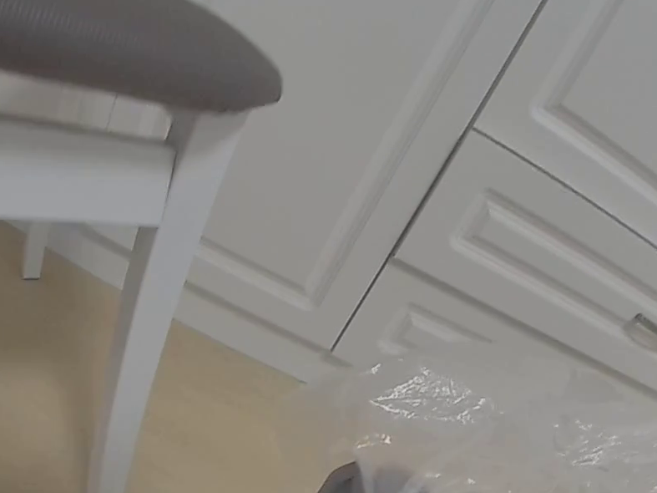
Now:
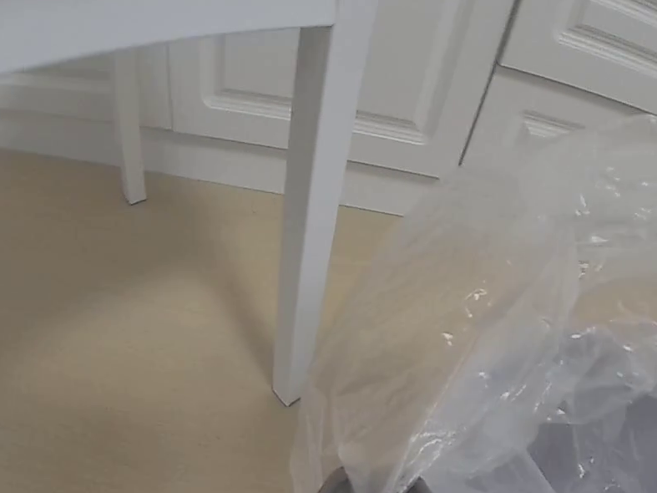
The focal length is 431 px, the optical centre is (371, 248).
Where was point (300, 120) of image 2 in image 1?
[128, 294]
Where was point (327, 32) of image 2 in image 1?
[153, 232]
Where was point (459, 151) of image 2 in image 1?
[341, 326]
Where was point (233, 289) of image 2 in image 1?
[85, 398]
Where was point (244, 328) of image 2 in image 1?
[80, 440]
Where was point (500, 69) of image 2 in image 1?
[393, 261]
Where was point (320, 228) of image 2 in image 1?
[135, 387]
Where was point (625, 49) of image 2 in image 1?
[517, 266]
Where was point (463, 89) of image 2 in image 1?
[356, 271]
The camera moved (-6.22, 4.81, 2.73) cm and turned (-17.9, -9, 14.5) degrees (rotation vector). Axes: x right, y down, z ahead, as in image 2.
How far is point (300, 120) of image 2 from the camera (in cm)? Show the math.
Same point in image 1: (128, 294)
Lens distortion: too large to triangulate
Estimated depth ≈ 21.6 cm
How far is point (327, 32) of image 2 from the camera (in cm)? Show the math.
Same point in image 1: (153, 232)
Lens distortion: too large to triangulate
Estimated depth ≈ 17.9 cm
